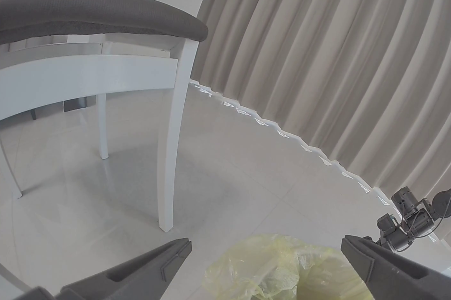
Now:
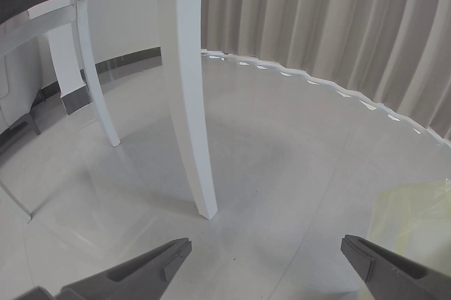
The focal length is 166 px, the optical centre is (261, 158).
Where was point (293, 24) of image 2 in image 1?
[275, 81]
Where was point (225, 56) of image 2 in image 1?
[213, 93]
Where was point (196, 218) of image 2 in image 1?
[156, 229]
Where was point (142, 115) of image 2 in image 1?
[129, 136]
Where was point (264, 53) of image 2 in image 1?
[246, 100]
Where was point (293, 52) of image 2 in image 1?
[270, 105]
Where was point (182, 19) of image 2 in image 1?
[169, 127]
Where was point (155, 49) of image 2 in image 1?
hidden
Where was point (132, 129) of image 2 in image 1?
[119, 148]
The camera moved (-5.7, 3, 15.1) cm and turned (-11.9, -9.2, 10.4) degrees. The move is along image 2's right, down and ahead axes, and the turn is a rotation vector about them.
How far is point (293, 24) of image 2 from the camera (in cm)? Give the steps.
Match in image 1: (275, 81)
Lens distortion: too large to triangulate
Depth by eye: about 93.1 cm
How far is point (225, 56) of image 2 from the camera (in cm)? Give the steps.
Match in image 1: (213, 93)
Lens distortion: too large to triangulate
Depth by eye: about 138.1 cm
